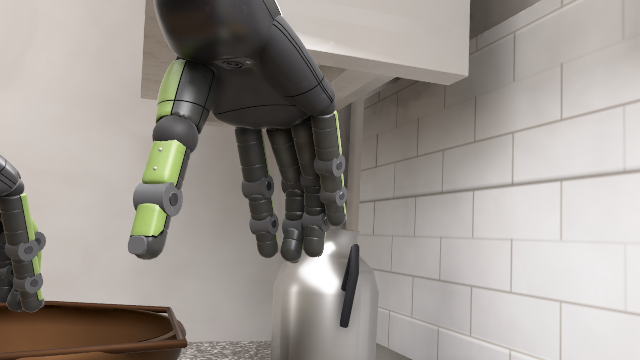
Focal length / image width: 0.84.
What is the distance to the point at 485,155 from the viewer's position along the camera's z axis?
3.240 ft

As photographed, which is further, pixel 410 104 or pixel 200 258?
pixel 200 258

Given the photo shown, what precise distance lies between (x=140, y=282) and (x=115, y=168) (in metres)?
0.331

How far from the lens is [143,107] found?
156.9cm

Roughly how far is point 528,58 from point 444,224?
368 mm

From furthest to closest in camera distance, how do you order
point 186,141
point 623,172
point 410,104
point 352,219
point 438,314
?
1. point 352,219
2. point 410,104
3. point 438,314
4. point 623,172
5. point 186,141

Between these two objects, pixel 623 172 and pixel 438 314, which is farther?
pixel 438 314

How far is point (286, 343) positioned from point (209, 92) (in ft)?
2.355

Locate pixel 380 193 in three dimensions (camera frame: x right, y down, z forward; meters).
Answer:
(0.157, 0.035, 1.399)

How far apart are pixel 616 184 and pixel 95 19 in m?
1.411

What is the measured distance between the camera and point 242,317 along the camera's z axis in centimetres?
161.1

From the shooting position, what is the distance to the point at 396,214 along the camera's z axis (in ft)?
4.277

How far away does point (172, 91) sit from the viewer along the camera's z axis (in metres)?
0.273

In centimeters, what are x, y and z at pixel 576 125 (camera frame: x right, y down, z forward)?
(37.5, -8.0, 78.6)

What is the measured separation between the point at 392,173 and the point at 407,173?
79 mm

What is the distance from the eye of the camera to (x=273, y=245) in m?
0.354

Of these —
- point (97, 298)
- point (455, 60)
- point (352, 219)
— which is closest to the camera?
point (455, 60)

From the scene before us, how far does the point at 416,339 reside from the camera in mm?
1165

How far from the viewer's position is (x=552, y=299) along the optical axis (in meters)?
0.802

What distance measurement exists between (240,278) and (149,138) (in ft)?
1.617

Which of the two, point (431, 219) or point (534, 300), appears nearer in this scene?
point (534, 300)

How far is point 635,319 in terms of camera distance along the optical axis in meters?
0.669

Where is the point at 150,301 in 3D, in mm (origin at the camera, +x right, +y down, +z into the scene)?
(-482, 346, 1530)
